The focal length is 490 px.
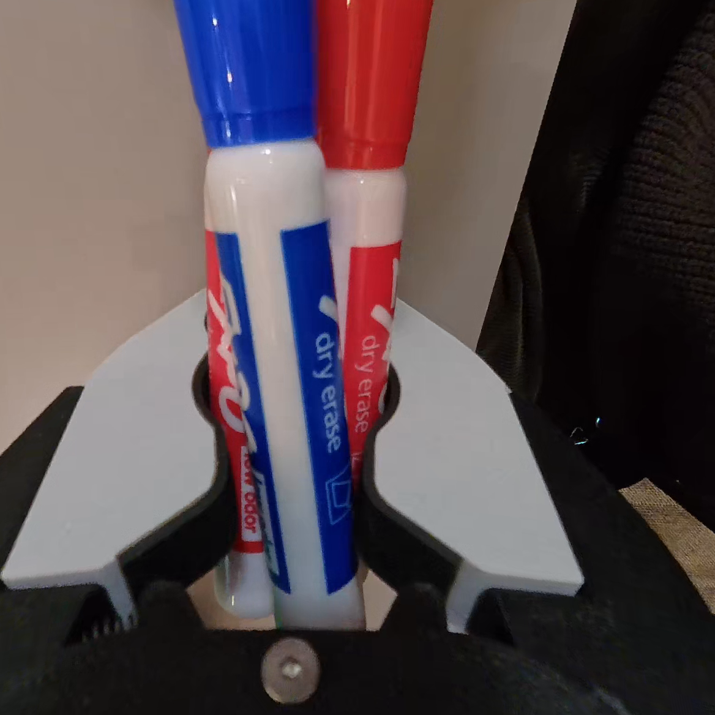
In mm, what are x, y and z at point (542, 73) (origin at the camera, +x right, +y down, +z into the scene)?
(65, -103, 181)

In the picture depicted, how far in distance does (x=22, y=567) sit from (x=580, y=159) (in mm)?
266

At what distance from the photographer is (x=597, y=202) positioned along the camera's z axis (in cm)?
24.8

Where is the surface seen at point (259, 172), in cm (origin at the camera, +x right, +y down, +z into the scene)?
(-1.3, -2.4, 6.1)

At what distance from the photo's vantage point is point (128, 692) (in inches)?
1.87

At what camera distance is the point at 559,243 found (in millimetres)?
266

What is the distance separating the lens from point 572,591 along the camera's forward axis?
0.066 meters

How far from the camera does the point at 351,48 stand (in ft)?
0.216

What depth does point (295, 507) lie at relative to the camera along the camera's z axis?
84 millimetres

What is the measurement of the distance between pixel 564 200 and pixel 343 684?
254 mm

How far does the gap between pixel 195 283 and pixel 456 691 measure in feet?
0.532

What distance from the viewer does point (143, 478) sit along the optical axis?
0.240ft

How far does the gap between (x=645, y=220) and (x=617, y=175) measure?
27 mm

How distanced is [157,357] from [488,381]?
67 mm

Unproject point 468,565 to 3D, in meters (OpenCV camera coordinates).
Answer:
(0.014, 0.027, 0.067)

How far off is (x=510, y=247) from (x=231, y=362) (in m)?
0.227

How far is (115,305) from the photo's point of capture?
179 millimetres

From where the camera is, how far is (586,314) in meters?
0.276
